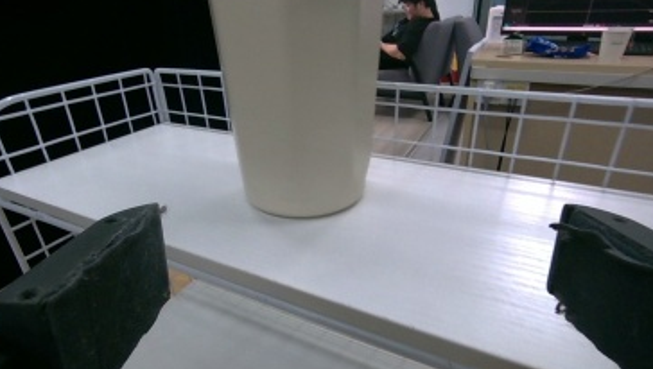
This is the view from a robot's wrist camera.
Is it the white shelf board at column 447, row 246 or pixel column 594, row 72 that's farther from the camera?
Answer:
pixel column 594, row 72
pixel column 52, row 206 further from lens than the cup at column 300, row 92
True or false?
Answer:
true
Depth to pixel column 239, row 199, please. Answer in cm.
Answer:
21.9 centimeters
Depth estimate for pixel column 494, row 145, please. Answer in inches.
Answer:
59.2 inches
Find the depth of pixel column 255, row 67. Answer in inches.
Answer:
6.6 inches
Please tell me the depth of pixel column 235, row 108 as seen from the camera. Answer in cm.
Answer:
18.6 centimeters
